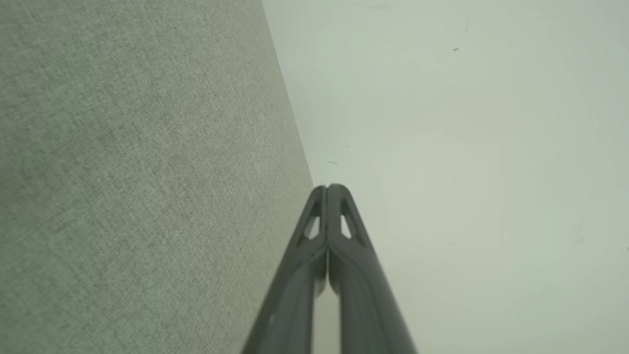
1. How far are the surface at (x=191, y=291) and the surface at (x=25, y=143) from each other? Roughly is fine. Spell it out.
Thirteen centimetres
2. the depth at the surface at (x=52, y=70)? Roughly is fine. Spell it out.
Fifteen centimetres
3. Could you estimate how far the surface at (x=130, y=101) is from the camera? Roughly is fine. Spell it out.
Nineteen centimetres
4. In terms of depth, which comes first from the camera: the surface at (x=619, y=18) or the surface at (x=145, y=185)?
The surface at (x=145, y=185)
